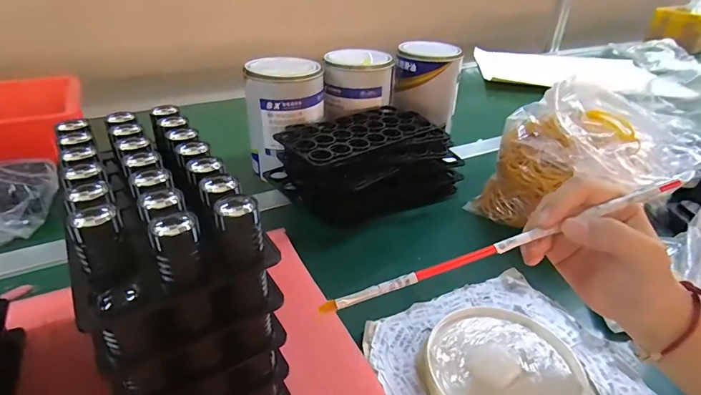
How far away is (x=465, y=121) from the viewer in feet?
3.40

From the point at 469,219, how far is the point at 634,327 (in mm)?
253

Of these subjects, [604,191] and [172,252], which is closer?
[172,252]

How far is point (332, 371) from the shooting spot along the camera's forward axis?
1.064 feet

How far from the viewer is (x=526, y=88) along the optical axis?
968mm

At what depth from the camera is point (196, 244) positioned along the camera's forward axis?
0.691ft

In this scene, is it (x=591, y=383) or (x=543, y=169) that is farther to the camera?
(x=543, y=169)

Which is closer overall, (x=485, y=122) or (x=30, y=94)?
(x=30, y=94)

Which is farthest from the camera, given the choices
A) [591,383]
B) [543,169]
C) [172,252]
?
[543,169]

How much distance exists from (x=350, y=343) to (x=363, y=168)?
20.0 centimetres

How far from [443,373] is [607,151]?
29.0 cm

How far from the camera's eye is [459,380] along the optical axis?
31.5cm

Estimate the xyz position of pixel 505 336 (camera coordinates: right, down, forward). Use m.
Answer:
(0.132, 0.119, 0.353)

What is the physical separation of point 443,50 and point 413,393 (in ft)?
1.74

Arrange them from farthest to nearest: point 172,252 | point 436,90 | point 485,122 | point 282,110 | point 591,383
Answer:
point 485,122
point 436,90
point 282,110
point 591,383
point 172,252

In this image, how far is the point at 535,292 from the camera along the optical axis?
0.41 metres

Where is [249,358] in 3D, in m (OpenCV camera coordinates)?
(-0.064, 0.103, 0.263)

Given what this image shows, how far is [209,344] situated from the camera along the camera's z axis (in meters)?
0.24

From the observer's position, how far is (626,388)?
32.6 centimetres

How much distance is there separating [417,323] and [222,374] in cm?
18.6

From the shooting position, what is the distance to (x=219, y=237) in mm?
217

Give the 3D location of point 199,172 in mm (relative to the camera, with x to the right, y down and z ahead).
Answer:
(-90, -15, 247)

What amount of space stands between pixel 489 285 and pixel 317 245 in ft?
0.65
